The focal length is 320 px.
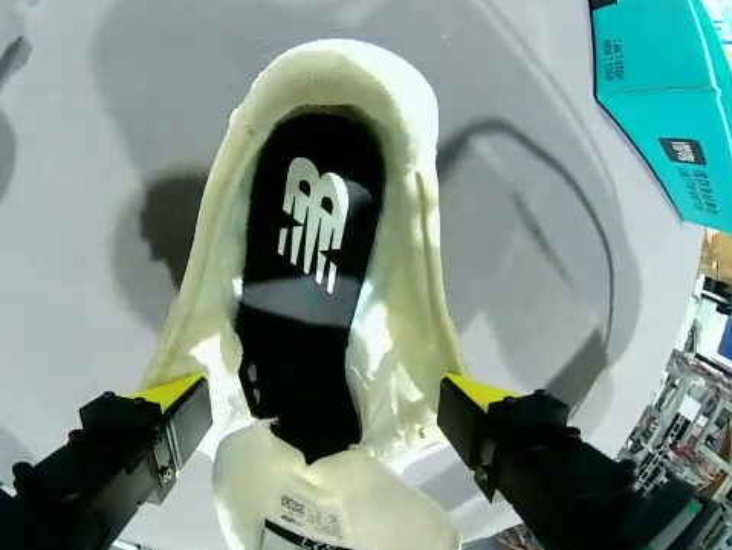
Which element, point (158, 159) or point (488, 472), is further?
point (158, 159)

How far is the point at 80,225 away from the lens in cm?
13.7

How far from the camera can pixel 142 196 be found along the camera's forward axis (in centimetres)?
14.7

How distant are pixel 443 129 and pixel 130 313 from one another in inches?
9.05

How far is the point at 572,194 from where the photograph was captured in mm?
237

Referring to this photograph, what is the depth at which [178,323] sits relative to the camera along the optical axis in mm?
92

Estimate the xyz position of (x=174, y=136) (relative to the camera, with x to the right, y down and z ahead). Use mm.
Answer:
(-103, -77, 144)

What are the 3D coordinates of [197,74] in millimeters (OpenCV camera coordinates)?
(-91, -113, 138)

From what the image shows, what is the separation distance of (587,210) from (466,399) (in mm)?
259

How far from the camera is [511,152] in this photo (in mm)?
207

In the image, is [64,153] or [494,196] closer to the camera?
[64,153]

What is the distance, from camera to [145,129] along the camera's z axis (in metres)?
0.137

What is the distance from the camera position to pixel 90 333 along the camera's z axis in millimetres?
154

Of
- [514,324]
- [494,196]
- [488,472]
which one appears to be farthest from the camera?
[514,324]

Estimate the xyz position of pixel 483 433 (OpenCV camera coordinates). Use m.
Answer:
(0.033, 0.042, 0.076)

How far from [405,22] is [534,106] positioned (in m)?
0.117

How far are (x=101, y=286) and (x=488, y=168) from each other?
0.266 meters

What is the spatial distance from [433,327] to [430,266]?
0.022 meters

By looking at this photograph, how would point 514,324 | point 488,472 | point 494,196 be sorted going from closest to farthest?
1. point 488,472
2. point 494,196
3. point 514,324

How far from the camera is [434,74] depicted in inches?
6.96

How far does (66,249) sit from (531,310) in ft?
1.147

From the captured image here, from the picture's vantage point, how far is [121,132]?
13.2cm
